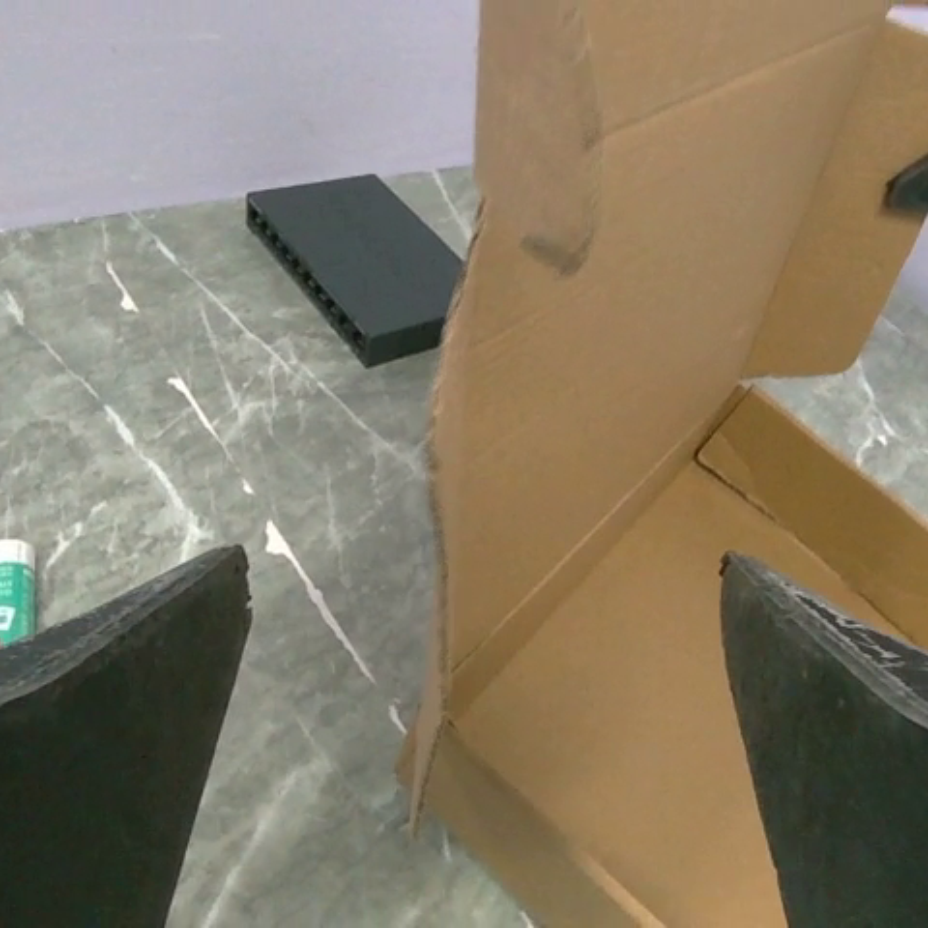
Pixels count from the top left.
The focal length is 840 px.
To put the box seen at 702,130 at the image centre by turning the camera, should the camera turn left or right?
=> right
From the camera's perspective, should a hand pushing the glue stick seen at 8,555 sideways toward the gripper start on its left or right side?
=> left
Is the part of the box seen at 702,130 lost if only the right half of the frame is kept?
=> no
